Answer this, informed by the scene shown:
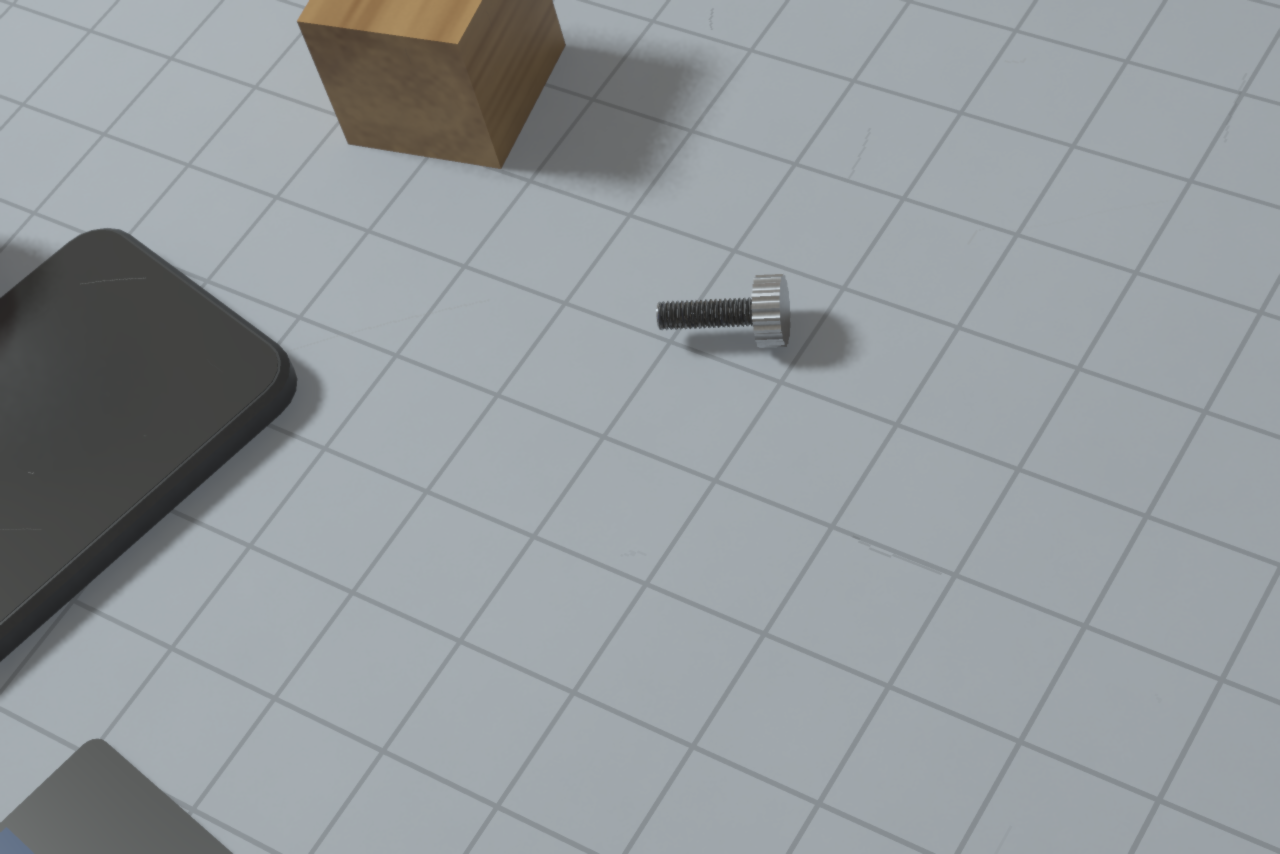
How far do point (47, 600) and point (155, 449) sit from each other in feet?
0.12

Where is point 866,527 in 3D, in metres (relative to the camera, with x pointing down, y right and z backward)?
(0.019, 0.042, -0.448)

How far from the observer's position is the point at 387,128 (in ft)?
1.72

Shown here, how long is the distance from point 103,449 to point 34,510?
18mm

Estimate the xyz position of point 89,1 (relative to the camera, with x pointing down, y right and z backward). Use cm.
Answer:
(-10.3, -13.3, -58.0)

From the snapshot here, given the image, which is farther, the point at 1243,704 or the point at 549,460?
the point at 549,460

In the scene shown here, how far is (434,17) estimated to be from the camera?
49.7 centimetres

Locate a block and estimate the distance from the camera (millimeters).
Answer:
(434, 72), 501 millimeters

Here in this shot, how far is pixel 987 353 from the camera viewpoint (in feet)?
1.53

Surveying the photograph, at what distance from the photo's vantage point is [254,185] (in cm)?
53.2

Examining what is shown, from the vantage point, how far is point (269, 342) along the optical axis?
19.40 inches

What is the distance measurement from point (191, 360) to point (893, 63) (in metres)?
0.16

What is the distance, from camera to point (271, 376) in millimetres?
487

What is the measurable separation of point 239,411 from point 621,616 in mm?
94

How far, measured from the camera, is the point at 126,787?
0.44 m

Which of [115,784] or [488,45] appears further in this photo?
[488,45]

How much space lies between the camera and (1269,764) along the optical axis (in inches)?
15.90

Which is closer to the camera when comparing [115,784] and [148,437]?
[115,784]
